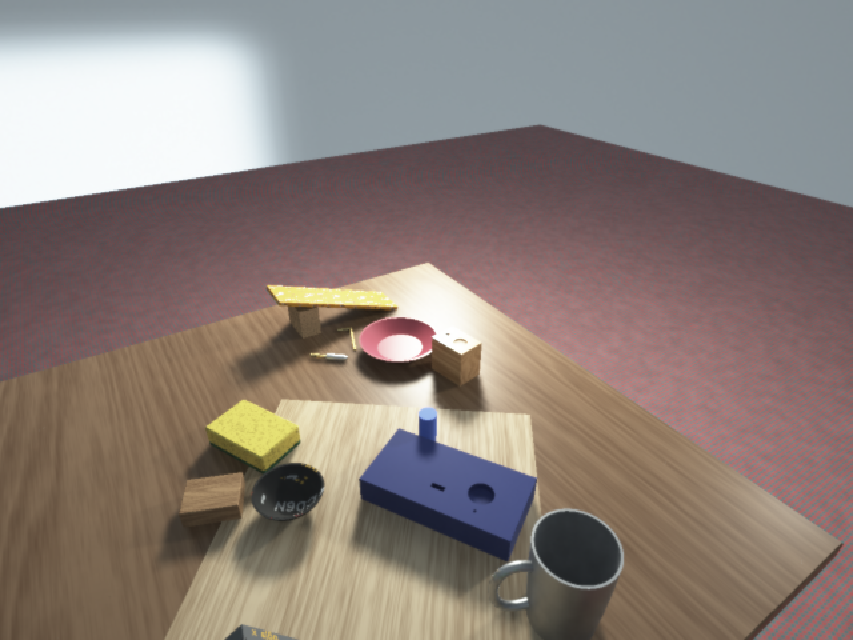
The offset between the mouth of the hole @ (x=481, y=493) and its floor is 0.4 inches.
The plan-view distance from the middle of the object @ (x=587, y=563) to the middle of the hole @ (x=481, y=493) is 5.7 inches.
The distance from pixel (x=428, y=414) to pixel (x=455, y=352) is 6.0 inches.
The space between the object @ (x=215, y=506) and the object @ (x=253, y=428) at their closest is 1.0 inches.
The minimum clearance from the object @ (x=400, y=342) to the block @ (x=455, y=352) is 0.4 inches.
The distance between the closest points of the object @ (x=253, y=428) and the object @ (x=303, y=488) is 0.9 inches.
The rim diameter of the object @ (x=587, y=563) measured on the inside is 3.1 inches.
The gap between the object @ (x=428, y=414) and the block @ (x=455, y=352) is 5.2 inches.
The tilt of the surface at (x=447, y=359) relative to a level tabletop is 90 degrees.
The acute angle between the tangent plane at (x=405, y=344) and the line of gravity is 90 degrees.
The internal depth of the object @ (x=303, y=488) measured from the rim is 1.1 inches.
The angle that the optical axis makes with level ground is 32 degrees.
